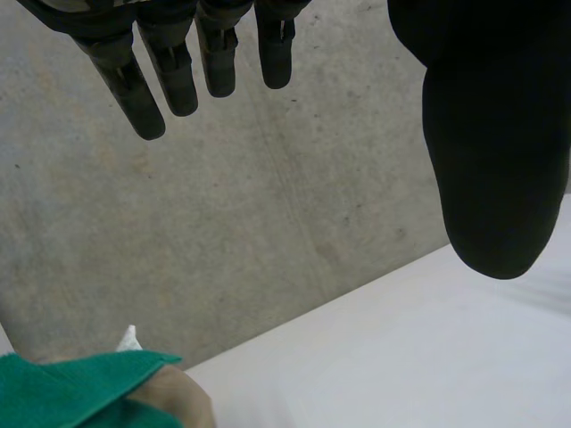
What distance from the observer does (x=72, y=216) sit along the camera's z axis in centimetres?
63.2

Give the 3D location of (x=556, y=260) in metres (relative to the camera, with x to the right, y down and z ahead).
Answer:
(0.435, 0.071, 0.558)

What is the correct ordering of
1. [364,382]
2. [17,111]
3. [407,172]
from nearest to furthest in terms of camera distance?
[364,382]
[17,111]
[407,172]

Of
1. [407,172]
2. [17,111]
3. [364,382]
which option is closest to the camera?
[364,382]

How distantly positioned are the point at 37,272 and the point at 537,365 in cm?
75.7

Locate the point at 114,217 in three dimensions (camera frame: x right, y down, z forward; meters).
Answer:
(-0.319, 0.000, 0.649)

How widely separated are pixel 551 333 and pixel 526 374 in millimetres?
79

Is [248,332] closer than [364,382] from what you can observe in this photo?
No

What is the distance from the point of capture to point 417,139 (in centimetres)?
79.8

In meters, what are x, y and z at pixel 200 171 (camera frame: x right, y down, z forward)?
(-0.168, -0.089, 0.683)

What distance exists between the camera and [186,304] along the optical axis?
2.249 feet

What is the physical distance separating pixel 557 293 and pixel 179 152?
2.131ft

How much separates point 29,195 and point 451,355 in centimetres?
71.6

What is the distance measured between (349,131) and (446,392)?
536mm

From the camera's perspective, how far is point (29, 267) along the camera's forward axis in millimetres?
619

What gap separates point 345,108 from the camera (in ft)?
2.469

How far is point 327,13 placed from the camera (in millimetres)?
736

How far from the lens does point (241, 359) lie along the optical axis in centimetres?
63.9

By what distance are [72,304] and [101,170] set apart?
251 mm

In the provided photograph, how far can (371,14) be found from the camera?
76.0 centimetres

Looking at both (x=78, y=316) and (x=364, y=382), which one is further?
(x=78, y=316)

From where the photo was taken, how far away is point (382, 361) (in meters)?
0.471
